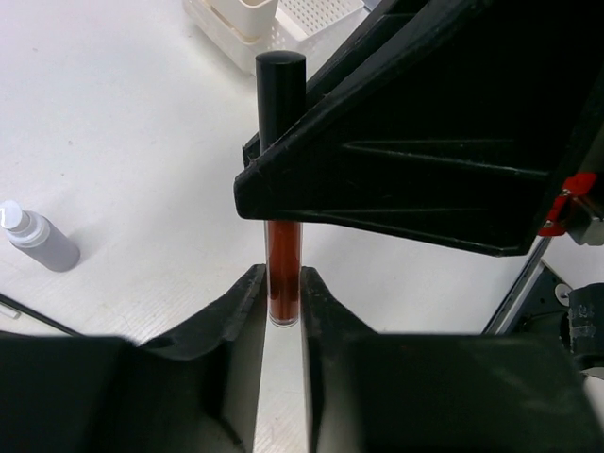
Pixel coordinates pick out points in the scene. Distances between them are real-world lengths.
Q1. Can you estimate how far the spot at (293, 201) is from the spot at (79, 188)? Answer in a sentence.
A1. It's about 0.357 metres.

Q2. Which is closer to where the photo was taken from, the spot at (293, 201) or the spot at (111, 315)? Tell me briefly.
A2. The spot at (293, 201), by the look of it.

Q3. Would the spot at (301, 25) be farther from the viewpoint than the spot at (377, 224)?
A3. Yes

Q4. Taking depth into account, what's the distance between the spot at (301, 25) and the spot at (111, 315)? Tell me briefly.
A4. About 0.456 metres, straight-line.

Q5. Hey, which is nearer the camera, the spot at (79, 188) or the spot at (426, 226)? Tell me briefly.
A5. The spot at (426, 226), it seems.

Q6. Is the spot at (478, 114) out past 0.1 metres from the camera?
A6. No

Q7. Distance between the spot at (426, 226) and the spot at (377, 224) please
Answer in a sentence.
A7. It's about 0.013 metres.

